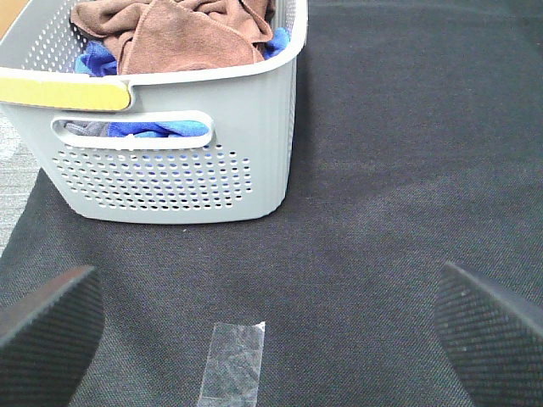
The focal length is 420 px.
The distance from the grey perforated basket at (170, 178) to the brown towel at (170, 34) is 18.0 centimeters.
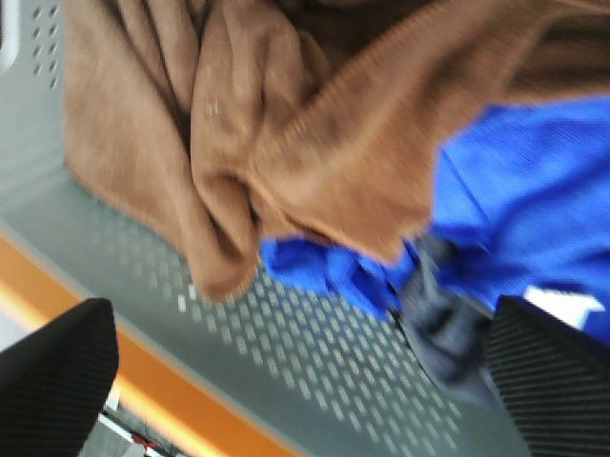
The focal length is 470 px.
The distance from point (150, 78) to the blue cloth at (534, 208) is 21.5 centimeters.
